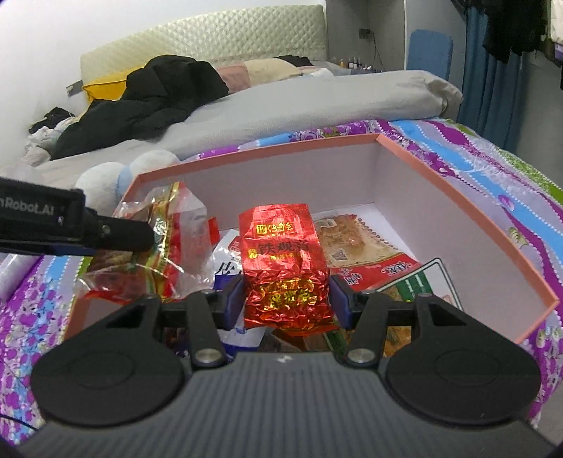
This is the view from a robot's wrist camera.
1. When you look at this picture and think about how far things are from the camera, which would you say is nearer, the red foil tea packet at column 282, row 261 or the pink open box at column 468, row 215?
red foil tea packet
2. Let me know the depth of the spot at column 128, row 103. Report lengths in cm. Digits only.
62.7
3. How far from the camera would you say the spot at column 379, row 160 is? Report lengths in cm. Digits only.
33.7
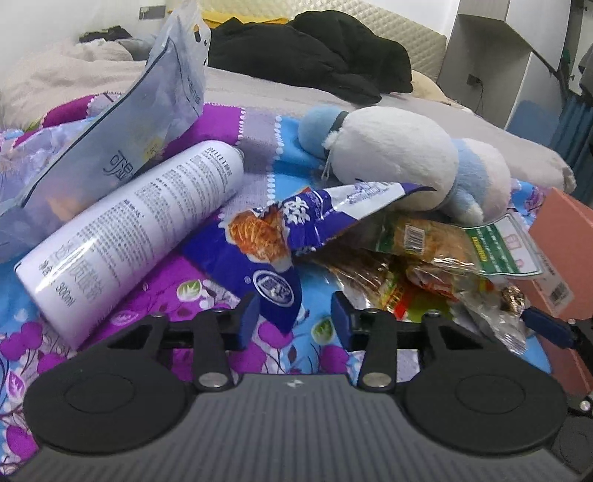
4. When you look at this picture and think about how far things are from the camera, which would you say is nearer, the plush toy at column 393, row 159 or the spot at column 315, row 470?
spot at column 315, row 470
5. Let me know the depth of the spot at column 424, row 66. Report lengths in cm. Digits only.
148.2
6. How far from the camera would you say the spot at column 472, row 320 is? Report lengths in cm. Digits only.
18.3
